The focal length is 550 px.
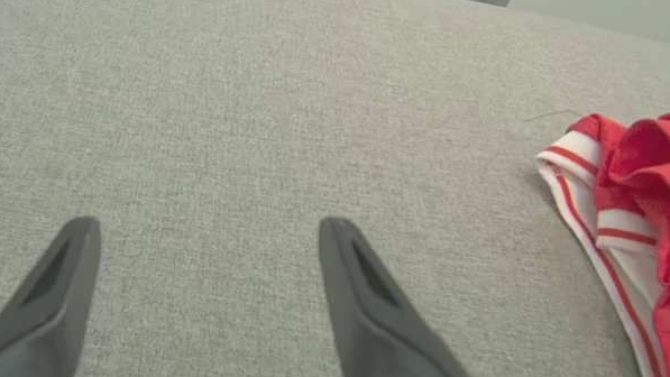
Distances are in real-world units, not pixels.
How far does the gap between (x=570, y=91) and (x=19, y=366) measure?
1.210 ft

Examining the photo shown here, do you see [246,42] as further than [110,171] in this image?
Yes

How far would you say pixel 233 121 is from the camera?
0.847 ft

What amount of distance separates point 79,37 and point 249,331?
0.652 feet

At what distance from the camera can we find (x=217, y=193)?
0.22 metres

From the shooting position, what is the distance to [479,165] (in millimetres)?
287

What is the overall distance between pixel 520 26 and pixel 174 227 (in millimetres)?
352

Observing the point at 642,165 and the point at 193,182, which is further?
the point at 642,165

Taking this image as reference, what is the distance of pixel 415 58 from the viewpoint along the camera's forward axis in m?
0.36

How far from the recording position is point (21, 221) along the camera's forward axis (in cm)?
18.3

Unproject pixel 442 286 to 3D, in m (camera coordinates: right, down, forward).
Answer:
(0.040, 0.038, 0.225)

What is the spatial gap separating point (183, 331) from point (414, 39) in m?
0.27

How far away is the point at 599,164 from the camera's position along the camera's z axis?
27.0cm

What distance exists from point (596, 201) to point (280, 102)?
14.6 centimetres

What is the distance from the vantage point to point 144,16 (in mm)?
316

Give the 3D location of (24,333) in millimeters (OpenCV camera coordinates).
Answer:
(-42, 20, 68)

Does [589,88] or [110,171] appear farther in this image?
[589,88]

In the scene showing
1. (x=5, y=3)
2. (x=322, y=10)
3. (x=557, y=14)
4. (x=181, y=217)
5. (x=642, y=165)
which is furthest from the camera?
(x=557, y=14)

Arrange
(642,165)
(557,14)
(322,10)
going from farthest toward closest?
(557,14), (322,10), (642,165)

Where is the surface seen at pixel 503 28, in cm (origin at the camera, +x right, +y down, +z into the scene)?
(11.9, -11.7, 44.5)

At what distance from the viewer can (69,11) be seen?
301 millimetres

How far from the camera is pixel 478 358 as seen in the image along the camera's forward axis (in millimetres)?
208

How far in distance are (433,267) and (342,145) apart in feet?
0.24
